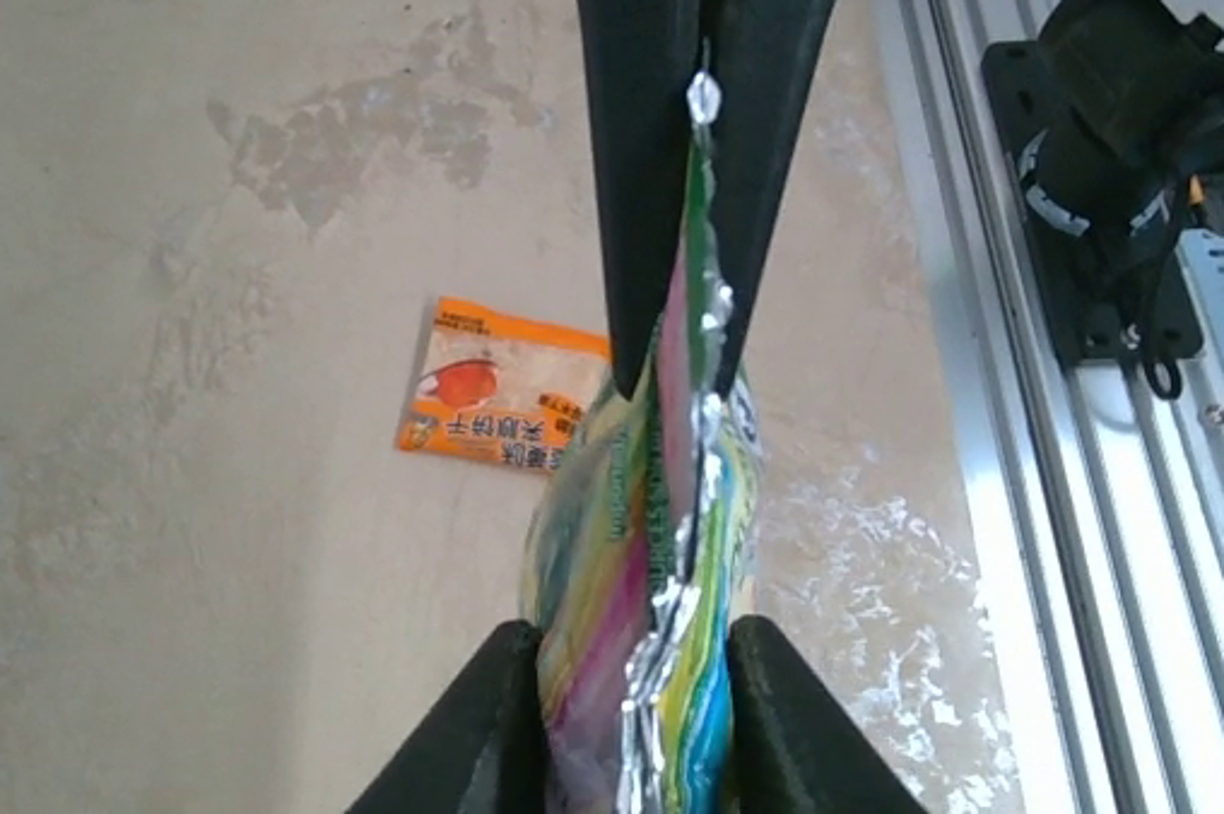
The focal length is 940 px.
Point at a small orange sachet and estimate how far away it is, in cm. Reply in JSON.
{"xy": [504, 391], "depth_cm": 44.9}
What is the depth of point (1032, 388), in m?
0.458
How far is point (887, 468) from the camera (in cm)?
44.1
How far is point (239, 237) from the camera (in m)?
0.507
